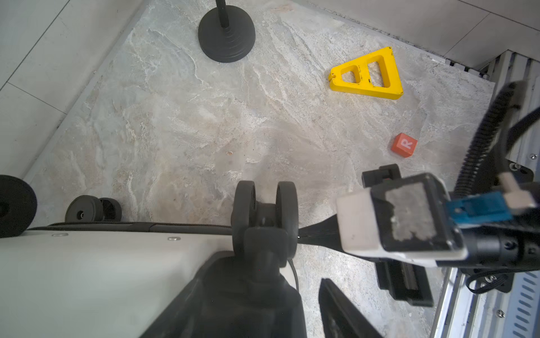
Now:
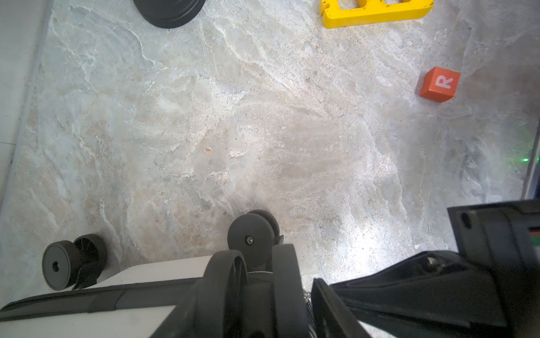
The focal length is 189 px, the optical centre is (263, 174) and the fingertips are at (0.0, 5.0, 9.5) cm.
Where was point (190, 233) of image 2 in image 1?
[200, 215]
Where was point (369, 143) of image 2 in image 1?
[351, 175]
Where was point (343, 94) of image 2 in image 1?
[337, 136]
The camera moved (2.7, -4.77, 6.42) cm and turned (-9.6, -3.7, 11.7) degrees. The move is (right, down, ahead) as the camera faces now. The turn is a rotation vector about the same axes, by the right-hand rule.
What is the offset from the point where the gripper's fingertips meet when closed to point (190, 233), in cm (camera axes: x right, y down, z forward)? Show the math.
Match in image 1: (200, 215)
Lens distortion: small
Corrected for the turn = (200, 215) rotated by (9.6, 3.7, -11.7) degrees = (221, 193)
Shift in y = 193 − 233 = -40 px
Pixels from centre = 193 − 174 = 19 px
Depth = (focal length × move down − pixels from centre × move ahead) / shift = (189 × (-4.77) − 19 × 6.42) / (-40) = (-901.53 − 121.98) / (-40) = -1023.51 / (-40) = 25.6 cm
Right of the camera ≈ -9.9 cm
Down from the camera ≈ 7.4 cm
From the fingertips = (right, down, depth) − fingertips = (-9.9, 7.4, 25.6) − (0.0, 5.0, 9.5) = (-9.9, 2.4, 16.1) cm
Between the fingers? no
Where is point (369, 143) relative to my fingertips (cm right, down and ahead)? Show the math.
Match in image 1: (351, 175)
Lens distortion: small, but non-square pixels can throw off triangulation
Estimated depth ≈ 24.8 cm
Right of the camera ≈ 13.9 cm
Down from the camera ≈ -3.8 cm
From the fingertips = (right, down, depth) − fingertips = (13.9, -3.8, 24.8) − (0.0, 5.0, 9.5) = (13.9, -8.8, 15.3) cm
Between the fingers? no
